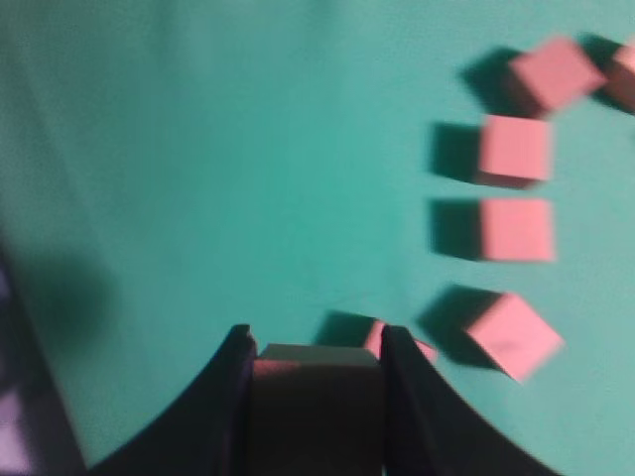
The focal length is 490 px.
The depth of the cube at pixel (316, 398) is 10.5 cm.
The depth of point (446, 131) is 28.8 cm.
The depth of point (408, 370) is 9.5 cm.
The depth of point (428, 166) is 28.6 cm.
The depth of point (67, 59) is 32.7 cm.
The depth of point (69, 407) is 28.6 cm.
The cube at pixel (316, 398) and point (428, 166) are 20.5 cm apart.
